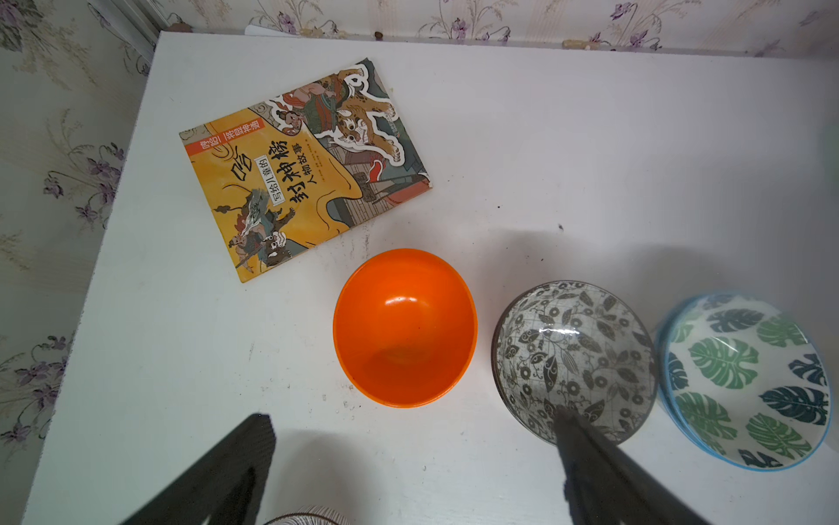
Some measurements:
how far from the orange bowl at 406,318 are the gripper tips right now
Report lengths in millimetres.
184 mm
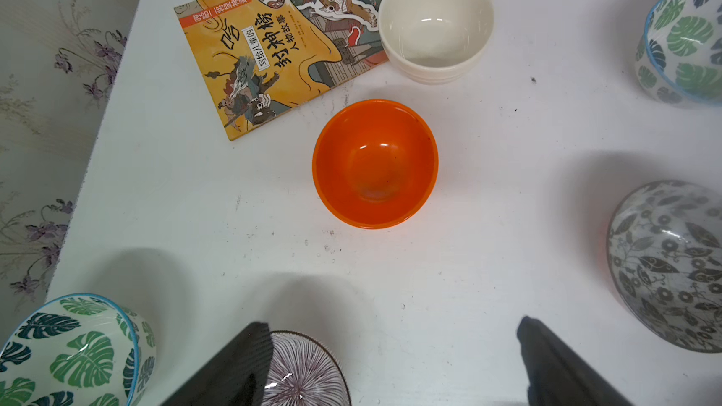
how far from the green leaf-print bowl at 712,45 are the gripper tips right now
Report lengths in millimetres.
427 mm
